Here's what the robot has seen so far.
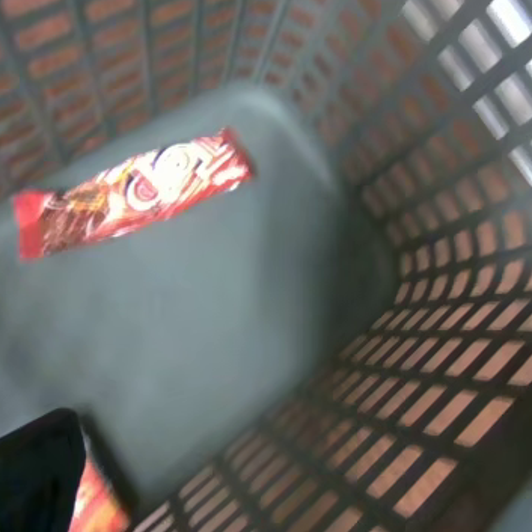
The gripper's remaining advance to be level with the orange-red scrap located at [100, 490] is 13.8 cm.
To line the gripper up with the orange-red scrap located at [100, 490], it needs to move 13.1 cm to the left.
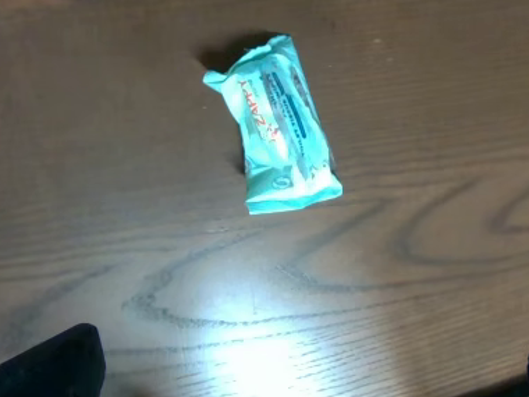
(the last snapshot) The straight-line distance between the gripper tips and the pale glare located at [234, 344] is 28.4 cm.
